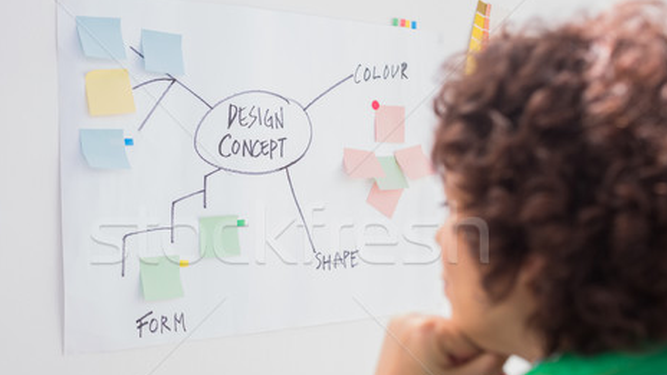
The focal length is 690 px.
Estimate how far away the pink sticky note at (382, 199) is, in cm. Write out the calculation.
Edges: (369, 192), (397, 203)
True size ≈ 7.1 cm
Size in pixels = √((397 − 369)² + (203 − 192)²) = 30 px
Depth = focal length × true size ÷ size in pixels = 690 × 7.1 ÷ 30 = 163.3 cm
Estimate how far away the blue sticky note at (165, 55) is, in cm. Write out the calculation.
Edges: (163, 31), (163, 74)
True size ≈ 7.8 cm
Size in pixels = 74 − 31 = 43 px
Depth = focal length × true size ÷ size in pixels = 690 × 7.8 ÷ 43 = 125.2 cm
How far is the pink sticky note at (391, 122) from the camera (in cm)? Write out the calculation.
Edges: (389, 105), (389, 143)
True size ≈ 8.5 cm
Size in pixels = 143 − 105 = 38 px
Depth = focal length × true size ÷ size in pixels = 690 × 8.5 ÷ 38 = 154.3 cm
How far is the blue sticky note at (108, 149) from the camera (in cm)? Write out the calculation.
Edges: (79, 145), (132, 145)
True size ≈ 9.3 cm
Size in pixels = 132 − 79 = 53 px
Depth = focal length × true size ÷ size in pixels = 690 × 9.3 ÷ 53 = 121.1 cm
